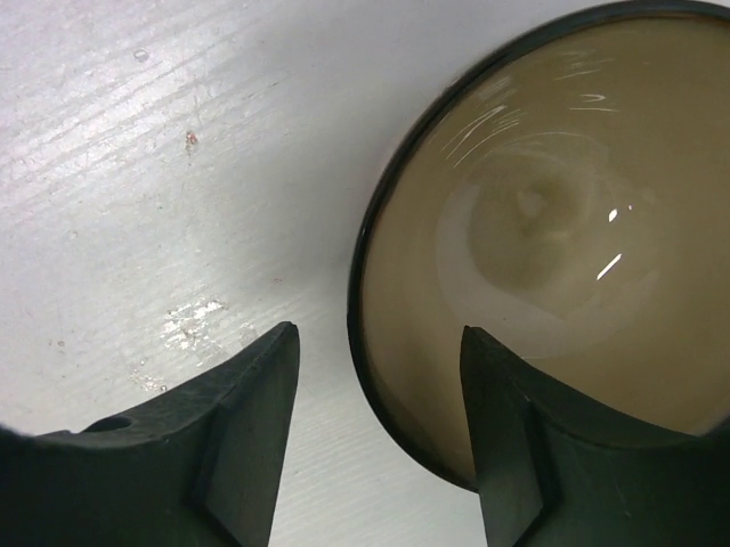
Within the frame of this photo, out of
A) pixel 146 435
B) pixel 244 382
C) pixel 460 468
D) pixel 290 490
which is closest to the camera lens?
pixel 146 435

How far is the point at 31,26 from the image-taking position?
5.44 inches

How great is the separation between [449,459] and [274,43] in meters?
0.128

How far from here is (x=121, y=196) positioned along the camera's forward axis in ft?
0.518

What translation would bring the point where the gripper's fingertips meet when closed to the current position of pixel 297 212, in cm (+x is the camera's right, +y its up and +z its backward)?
(-2.7, 3.8, -1.7)

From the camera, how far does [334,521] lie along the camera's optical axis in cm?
22.0

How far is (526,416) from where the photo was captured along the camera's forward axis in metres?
0.079

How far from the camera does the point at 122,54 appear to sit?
5.64 inches

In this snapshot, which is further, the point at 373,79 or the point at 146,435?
the point at 373,79

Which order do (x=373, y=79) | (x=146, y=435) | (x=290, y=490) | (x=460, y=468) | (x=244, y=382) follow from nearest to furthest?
(x=146, y=435) → (x=244, y=382) → (x=460, y=468) → (x=373, y=79) → (x=290, y=490)

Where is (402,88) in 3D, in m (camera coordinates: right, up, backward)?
(0.012, 0.059, -0.156)

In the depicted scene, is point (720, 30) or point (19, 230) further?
point (19, 230)

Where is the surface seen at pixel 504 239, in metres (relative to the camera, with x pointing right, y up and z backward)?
(0.047, 0.011, -0.163)

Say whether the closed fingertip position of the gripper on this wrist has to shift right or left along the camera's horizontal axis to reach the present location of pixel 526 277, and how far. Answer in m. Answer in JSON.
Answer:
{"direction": "right", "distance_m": 0.051}

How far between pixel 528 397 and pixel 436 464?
50 mm

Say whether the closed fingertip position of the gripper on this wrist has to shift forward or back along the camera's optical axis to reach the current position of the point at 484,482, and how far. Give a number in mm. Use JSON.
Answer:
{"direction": "back", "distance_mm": 43}

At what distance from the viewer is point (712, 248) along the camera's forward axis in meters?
0.135

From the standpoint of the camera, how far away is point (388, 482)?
0.216 meters

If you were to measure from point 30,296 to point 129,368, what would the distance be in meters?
0.039

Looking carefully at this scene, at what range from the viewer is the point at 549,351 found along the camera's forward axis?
0.162 m

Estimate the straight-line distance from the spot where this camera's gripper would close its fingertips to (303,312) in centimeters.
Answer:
4.1

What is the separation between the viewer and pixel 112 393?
7.19 inches

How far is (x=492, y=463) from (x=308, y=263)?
0.316 feet

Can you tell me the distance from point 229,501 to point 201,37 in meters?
0.125

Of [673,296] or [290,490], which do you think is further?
[290,490]

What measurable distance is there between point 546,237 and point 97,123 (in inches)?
5.67

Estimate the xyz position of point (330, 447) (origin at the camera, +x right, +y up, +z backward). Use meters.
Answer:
(-0.014, -0.071, -0.204)
